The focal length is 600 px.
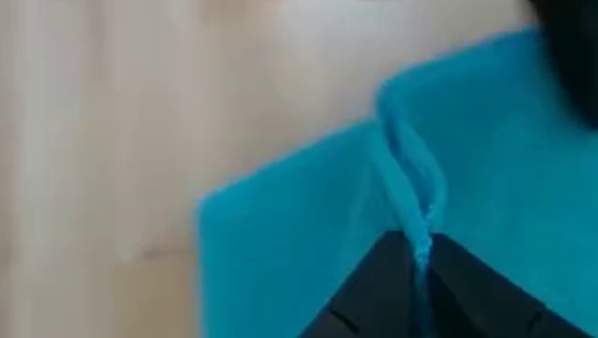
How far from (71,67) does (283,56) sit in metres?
0.105

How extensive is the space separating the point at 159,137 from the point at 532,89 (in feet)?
0.494

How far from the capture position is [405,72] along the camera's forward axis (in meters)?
0.225

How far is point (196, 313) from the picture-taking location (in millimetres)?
228

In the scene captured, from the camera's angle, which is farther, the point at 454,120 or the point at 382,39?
the point at 382,39

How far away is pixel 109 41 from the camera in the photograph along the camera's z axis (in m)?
0.285

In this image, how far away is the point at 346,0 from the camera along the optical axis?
0.246 metres

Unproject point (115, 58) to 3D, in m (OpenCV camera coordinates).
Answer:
(-0.081, -0.050, 0.281)

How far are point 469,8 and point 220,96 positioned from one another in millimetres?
107

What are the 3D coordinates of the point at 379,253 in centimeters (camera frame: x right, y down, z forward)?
(1.3, 1.3, 9.3)

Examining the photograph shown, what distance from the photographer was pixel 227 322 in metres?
0.216

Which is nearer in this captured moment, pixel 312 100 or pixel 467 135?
pixel 467 135

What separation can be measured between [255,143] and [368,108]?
0.154 feet

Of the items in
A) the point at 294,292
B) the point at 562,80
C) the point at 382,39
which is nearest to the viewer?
the point at 562,80

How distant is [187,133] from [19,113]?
0.090 metres

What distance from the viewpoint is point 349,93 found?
23.3 cm

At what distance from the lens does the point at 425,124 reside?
20.2 centimetres

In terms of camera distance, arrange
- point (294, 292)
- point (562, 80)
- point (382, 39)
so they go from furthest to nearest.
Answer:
point (382, 39) → point (294, 292) → point (562, 80)

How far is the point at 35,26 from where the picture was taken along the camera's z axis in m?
0.305

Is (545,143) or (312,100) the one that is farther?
(312,100)

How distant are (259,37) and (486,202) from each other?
12.0 cm

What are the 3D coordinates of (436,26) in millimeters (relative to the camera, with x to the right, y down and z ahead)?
(54, -55, 228)

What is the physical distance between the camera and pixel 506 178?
193 mm
